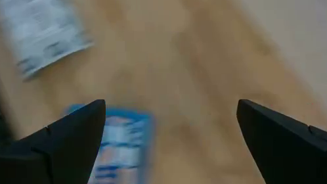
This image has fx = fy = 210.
How far forward along the gripper's pointing direction does the blue box at pixel (122, 141) sit relative to the gripper's fingertips (meters)?
=> 0.165
How far to the side of the end effector does the blue box at pixel (122, 141) lie (meters)? Use signs: + is right.
=> -0.063
As viewed from the wrist camera, by how much is the blue box at pixel (122, 141) above or below the gripper's line (meters)? Positive means down.
=> 0.146
